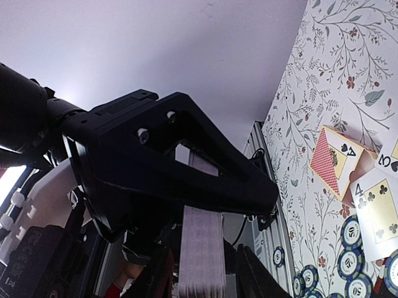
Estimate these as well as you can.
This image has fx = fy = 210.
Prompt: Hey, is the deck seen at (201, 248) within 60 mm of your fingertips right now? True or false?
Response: True

